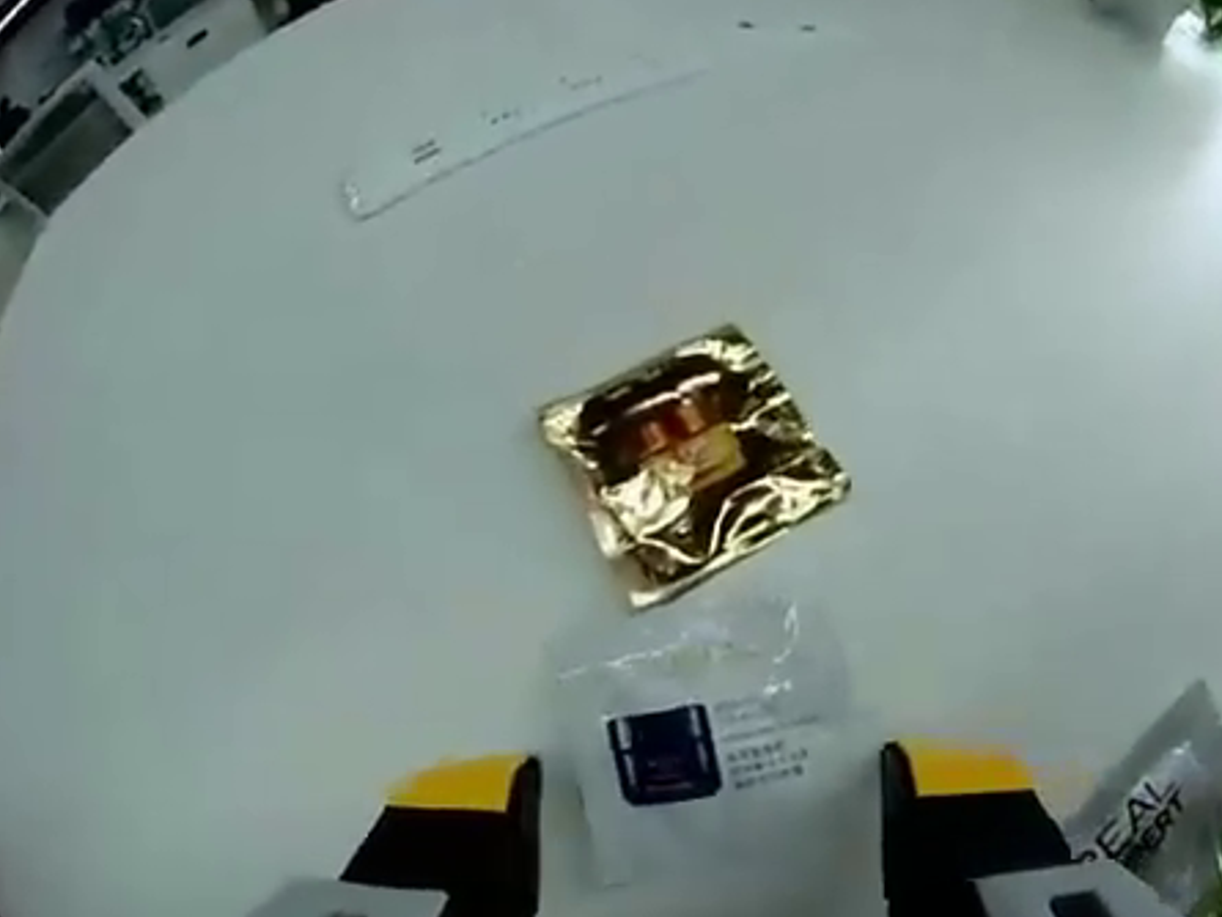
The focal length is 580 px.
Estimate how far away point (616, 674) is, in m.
0.130
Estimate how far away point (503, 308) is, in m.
0.175
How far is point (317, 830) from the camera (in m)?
0.112
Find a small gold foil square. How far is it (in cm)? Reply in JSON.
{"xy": [696, 457], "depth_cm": 15.1}
